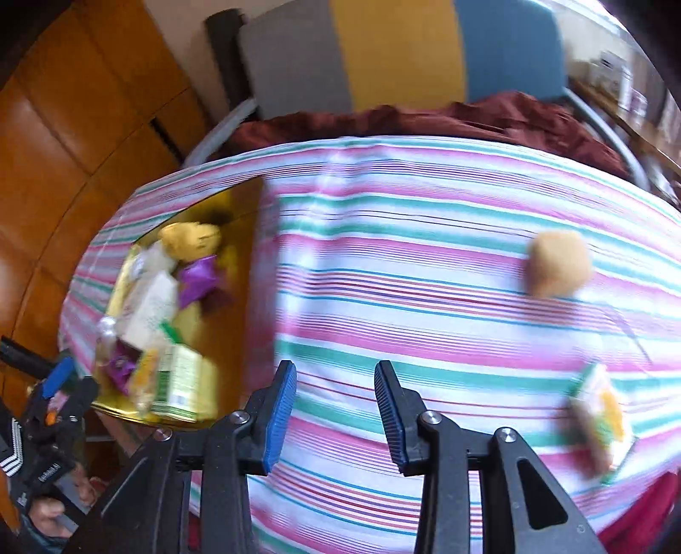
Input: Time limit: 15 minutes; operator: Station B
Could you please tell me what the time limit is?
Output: The time limit is 15 minutes.
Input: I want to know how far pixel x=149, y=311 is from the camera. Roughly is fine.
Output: Around 26 centimetres.
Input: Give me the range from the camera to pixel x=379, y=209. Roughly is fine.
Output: I'd estimate 28 centimetres.
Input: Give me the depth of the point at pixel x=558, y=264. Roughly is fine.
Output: Roughly 16 centimetres.
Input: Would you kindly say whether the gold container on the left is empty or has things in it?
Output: It has things in it.
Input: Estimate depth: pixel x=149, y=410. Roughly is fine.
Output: Close to 22 centimetres.
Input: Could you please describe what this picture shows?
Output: A black gripper with blue pads faces a table with a striped cloth, on which there are a gold box of assorted items, a tan rounded object and a small packet, with a chair behind the table.
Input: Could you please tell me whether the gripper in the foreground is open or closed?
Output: It is open.
